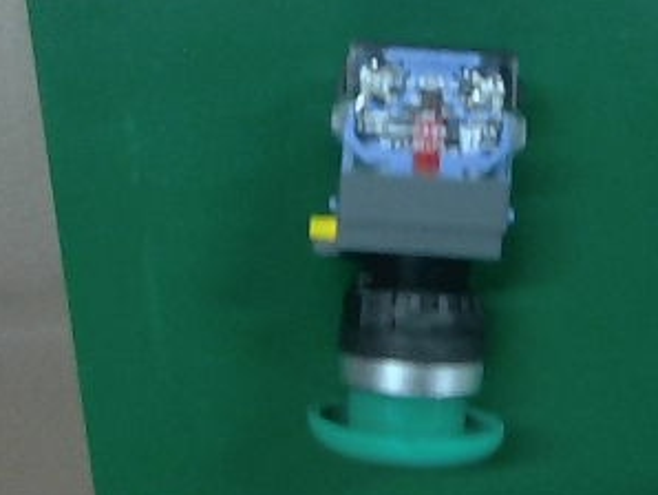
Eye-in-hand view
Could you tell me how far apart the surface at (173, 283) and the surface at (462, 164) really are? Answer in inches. 3
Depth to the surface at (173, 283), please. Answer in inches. 8
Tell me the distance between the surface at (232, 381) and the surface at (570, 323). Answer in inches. 3
